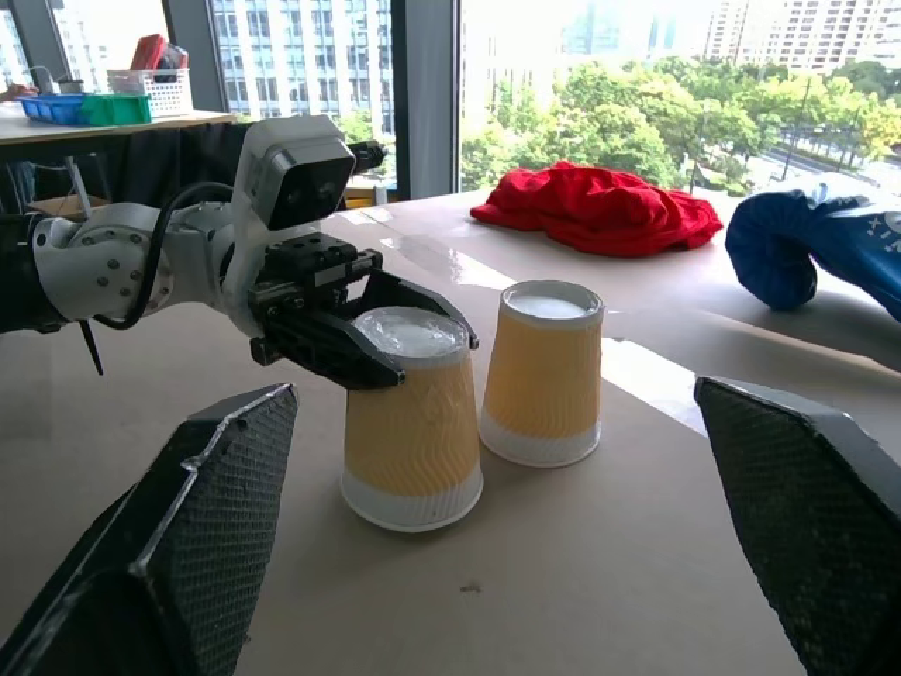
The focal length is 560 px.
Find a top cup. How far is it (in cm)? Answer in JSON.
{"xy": [542, 393], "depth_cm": 28.8}
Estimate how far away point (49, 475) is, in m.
0.288
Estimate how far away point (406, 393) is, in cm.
23.8
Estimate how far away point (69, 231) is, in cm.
29.6
